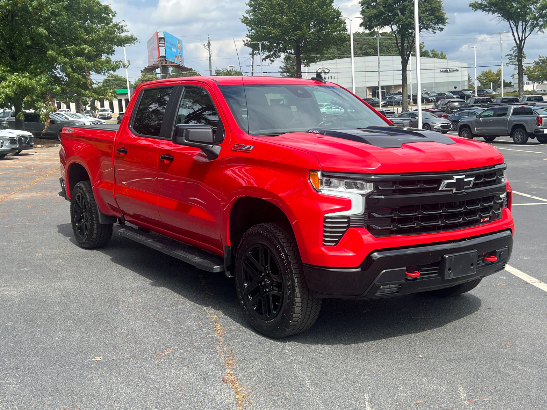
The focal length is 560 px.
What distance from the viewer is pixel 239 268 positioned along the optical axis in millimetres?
4361

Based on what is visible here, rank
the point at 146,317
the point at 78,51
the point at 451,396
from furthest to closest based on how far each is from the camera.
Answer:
1. the point at 78,51
2. the point at 146,317
3. the point at 451,396

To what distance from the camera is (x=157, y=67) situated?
76282mm

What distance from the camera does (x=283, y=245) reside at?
3.86 metres

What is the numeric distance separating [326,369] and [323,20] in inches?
2364

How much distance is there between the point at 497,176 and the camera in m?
4.15

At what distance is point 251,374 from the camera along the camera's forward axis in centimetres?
357

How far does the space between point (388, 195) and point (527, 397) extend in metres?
1.43

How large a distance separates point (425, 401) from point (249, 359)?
1.20 metres

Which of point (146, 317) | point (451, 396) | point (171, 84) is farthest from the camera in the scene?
point (171, 84)

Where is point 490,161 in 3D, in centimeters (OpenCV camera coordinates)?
(158, -31, 404)

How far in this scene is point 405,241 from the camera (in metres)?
3.67

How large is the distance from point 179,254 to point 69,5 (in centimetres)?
3089

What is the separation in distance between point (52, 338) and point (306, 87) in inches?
124

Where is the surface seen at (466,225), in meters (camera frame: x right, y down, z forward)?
(1.38, 0.15, 3.98)

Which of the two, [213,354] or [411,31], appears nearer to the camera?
[213,354]

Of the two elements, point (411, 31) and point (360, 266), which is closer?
point (360, 266)

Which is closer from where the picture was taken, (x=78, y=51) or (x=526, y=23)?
(x=78, y=51)

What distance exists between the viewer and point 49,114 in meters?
31.8

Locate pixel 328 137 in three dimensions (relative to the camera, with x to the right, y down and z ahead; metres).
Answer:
(0.42, -0.51, 4.23)

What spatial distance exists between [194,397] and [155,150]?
2727 millimetres

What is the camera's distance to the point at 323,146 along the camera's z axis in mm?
3883

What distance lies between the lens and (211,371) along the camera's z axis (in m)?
3.60
